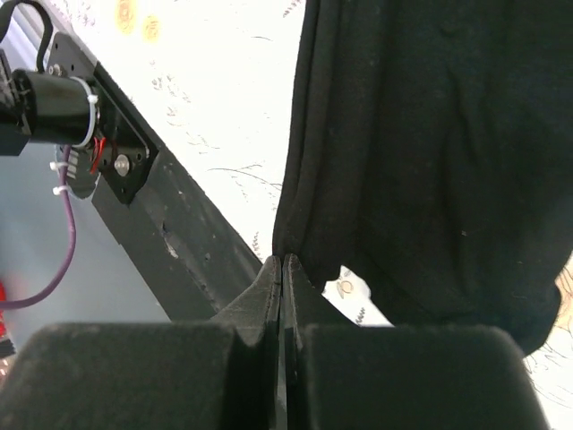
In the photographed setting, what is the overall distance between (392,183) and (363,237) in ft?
0.108

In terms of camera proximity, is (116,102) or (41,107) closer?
(41,107)

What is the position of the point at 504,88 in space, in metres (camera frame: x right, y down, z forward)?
(0.093, -0.056, 0.149)

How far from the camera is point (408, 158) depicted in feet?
0.567

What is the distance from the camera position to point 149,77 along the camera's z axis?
0.967 ft

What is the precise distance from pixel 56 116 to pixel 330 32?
0.851 feet

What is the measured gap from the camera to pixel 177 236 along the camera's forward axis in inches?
11.78

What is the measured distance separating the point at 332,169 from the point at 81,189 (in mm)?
329

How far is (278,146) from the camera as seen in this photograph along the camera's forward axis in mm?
229

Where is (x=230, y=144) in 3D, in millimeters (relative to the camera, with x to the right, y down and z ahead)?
(-40, -53, 253)

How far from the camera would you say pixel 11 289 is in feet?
1.789

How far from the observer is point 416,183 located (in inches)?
6.87

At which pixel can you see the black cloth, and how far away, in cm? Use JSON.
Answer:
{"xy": [430, 152], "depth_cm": 16.8}

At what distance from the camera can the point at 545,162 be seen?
0.144 metres

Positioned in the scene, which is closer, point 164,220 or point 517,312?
point 517,312

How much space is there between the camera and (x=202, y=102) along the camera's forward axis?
0.263 meters

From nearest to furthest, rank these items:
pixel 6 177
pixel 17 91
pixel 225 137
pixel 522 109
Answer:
pixel 522 109 → pixel 225 137 → pixel 17 91 → pixel 6 177

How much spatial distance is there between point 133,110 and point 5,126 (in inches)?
3.73
